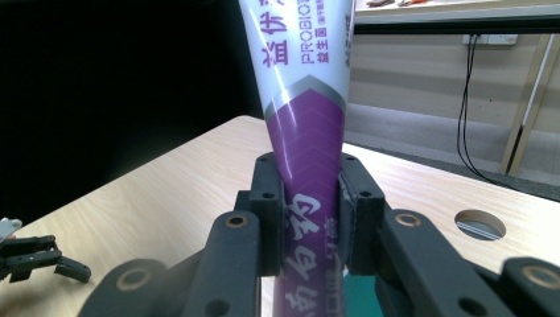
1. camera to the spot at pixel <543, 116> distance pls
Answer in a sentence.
The camera is separated from the spot at pixel <543, 116> by 107.6 cm.
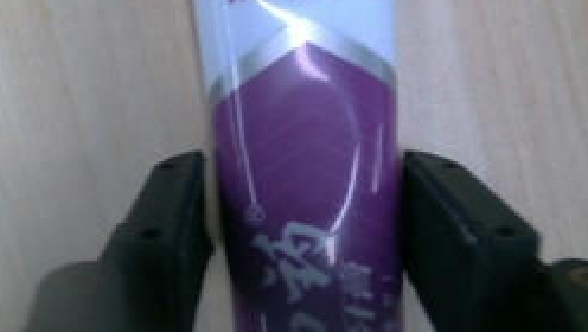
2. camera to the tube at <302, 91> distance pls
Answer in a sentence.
The camera is separated from the tube at <302, 91> by 7.7 cm.
